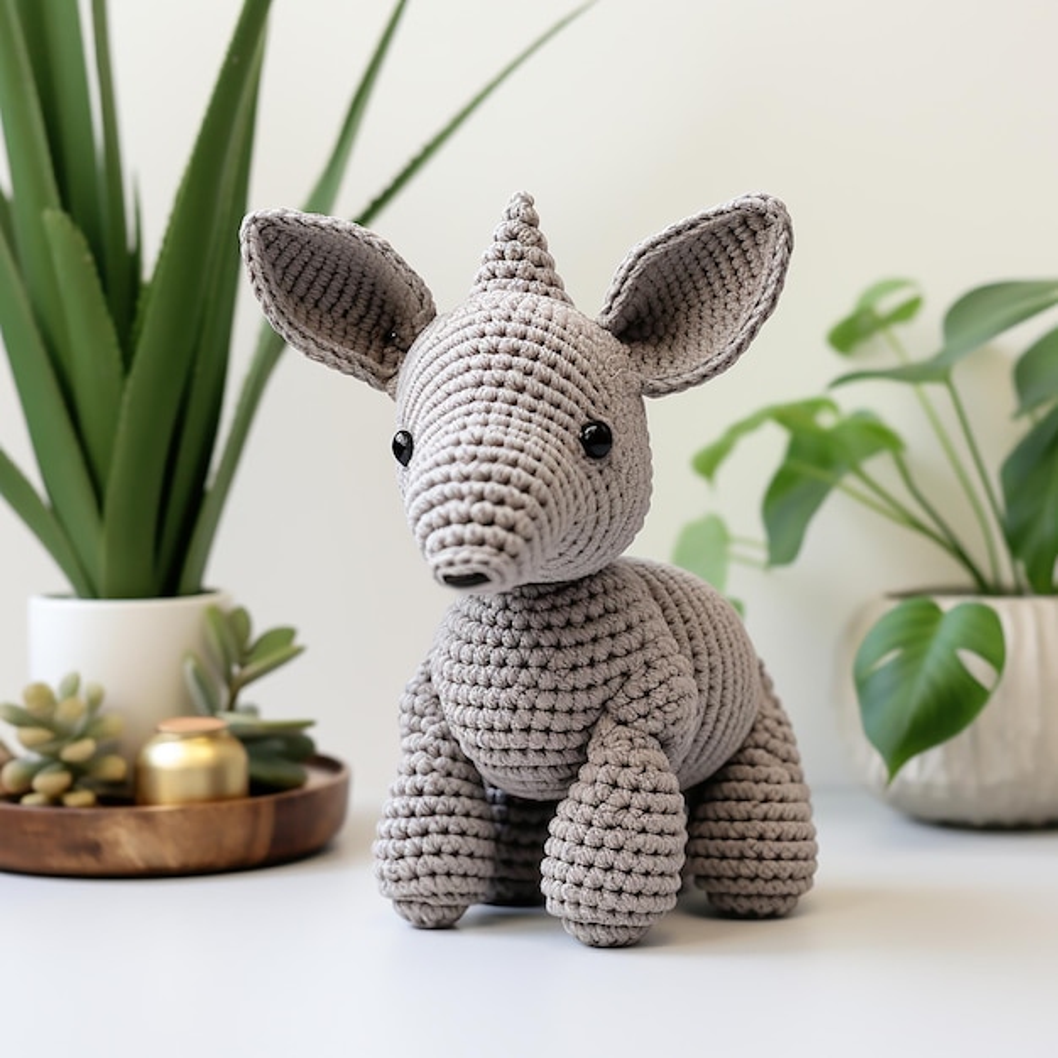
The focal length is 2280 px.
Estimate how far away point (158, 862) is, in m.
0.914
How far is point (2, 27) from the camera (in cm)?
93.7
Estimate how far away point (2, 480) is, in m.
0.968
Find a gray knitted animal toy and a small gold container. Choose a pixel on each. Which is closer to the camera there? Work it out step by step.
Gray knitted animal toy: at (546, 605), depth ≈ 79.4 cm
Small gold container: at (191, 763), depth ≈ 92.0 cm
Compare the depths: 79.4 < 92.0
Answer: gray knitted animal toy
